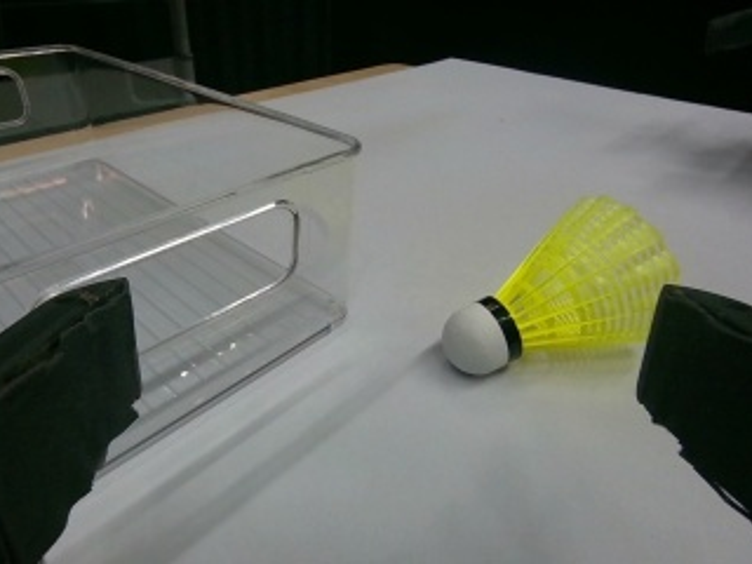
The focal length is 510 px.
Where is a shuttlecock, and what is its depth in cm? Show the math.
Pixel: (574, 301)
Endpoints: (505, 365), (655, 230)
Size in pixels = √((655 - 505)² + (365 - 230)²) = 202 px
Physical size ≈ 7.3 cm
Distance = focal length · physical size / size in pixels = 510 · 7.3 / 202 = 18.4 cm
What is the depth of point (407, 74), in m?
0.618
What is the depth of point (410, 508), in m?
0.153
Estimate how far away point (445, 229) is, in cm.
29.9
